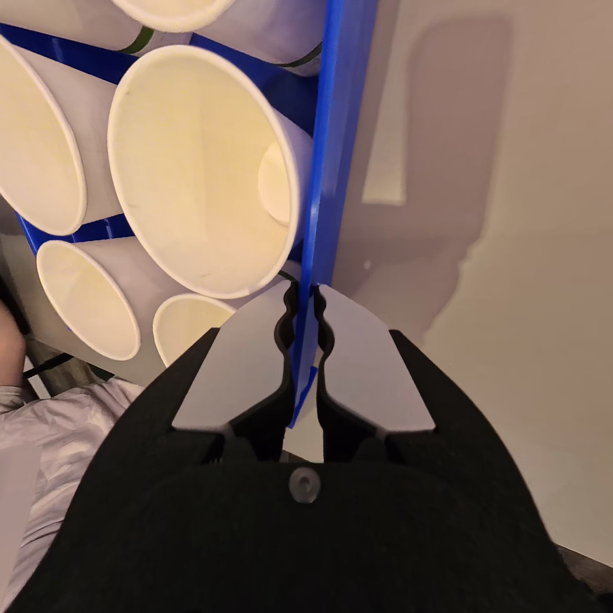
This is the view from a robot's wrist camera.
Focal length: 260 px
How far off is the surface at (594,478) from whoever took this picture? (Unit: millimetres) Around 211 millimetres.
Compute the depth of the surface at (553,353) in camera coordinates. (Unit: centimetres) It's roughly 18.2 centimetres from the lens.
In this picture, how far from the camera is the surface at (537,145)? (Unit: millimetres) About 140 millimetres.
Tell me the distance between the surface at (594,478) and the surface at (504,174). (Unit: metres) About 0.256 metres.
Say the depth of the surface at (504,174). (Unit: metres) The camera is 0.150 metres from the surface at (504,174).
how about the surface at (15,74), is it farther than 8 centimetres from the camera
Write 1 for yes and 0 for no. 1
